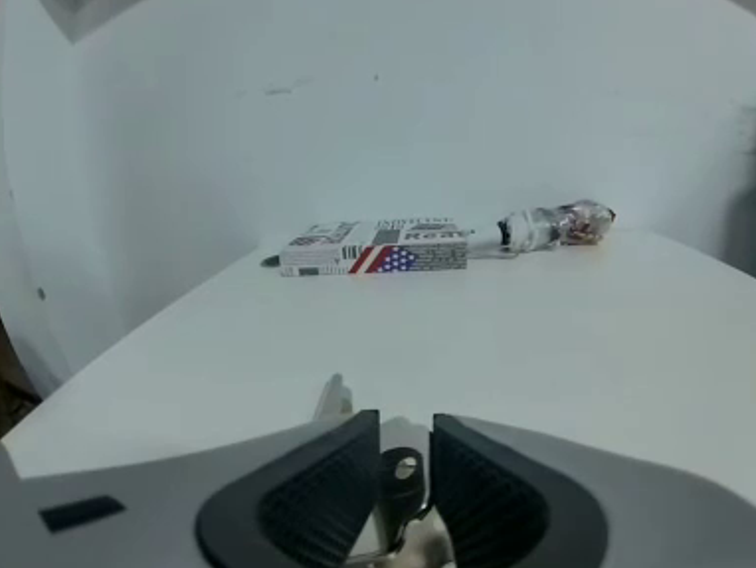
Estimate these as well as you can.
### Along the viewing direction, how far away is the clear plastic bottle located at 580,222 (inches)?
17.5 inches or so.

